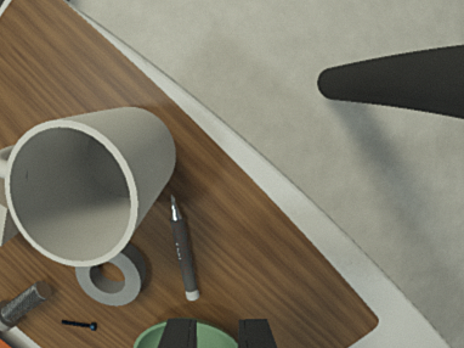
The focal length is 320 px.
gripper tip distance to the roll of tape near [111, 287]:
16.0 cm
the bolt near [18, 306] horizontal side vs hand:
left
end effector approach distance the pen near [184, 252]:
11.6 cm
